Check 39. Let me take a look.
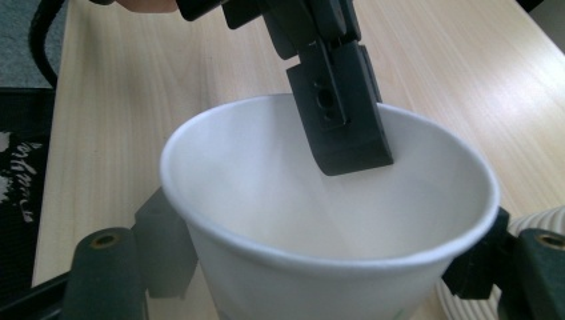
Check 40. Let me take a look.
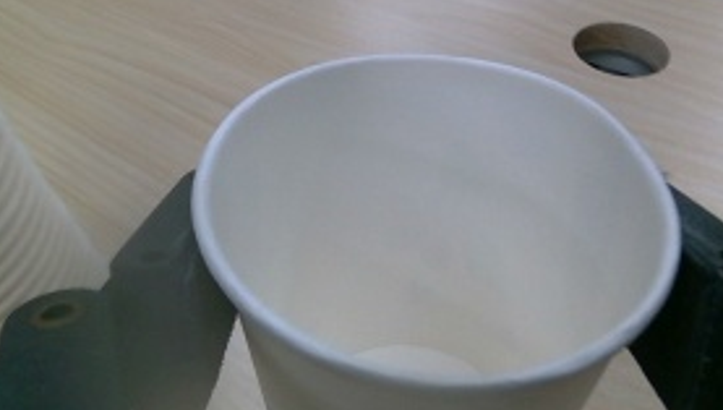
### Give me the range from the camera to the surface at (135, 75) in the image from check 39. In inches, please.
Around 7.7 in.

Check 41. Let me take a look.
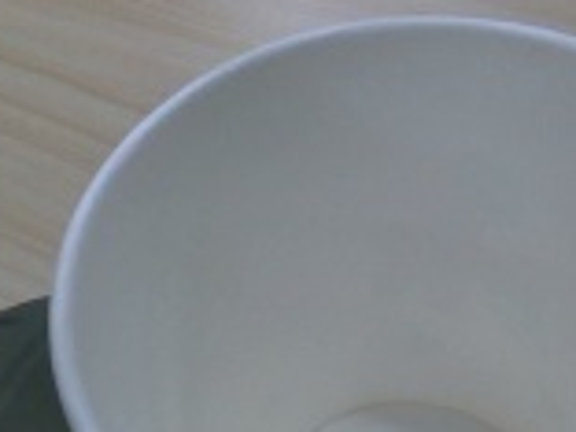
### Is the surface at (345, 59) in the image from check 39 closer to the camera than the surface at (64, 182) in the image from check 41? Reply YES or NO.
YES.

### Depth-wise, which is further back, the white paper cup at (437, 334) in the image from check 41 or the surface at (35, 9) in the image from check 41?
The surface at (35, 9) in the image from check 41.

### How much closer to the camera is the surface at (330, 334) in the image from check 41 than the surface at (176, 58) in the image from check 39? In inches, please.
3.9 in.

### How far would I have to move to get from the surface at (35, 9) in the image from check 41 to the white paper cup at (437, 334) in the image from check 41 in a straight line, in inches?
Around 8.0 in.

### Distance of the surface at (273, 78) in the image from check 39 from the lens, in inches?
Around 9.0 in.

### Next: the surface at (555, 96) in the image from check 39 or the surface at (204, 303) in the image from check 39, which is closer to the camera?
The surface at (204, 303) in the image from check 39.

